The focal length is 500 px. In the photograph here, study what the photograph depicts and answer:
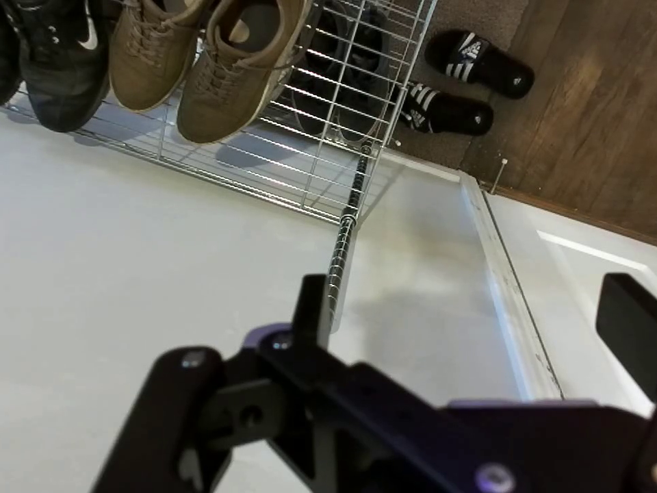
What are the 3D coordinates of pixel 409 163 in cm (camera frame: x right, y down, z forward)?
(19.4, -19.7, 118.5)

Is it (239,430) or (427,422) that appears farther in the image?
(239,430)

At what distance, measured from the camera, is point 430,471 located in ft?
0.232

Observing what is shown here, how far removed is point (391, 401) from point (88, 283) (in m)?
0.562

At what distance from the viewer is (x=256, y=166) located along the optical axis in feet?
3.014

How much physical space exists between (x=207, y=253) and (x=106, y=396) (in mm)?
252

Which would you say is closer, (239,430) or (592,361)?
(239,430)

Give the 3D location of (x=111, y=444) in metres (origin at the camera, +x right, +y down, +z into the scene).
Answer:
(-0.177, 0.163, 0.432)

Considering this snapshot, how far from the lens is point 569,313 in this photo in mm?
833

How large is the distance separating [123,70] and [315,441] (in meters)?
0.686

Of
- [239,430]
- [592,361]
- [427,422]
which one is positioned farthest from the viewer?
[592,361]

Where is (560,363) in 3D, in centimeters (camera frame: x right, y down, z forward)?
(34.2, 17.2, 71.2)

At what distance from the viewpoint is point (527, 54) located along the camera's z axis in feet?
3.313

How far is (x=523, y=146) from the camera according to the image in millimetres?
1098

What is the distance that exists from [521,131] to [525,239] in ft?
0.810

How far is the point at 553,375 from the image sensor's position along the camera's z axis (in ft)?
2.238

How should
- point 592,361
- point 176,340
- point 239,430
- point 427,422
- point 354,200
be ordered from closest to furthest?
1. point 427,422
2. point 239,430
3. point 176,340
4. point 592,361
5. point 354,200

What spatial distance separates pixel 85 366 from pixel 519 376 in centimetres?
50.8

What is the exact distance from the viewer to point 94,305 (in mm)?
557

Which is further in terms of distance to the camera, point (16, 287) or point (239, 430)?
point (16, 287)

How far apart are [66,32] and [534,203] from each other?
3.182 ft

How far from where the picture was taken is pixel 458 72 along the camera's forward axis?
3.322 feet

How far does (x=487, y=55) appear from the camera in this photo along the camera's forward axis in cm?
99.1
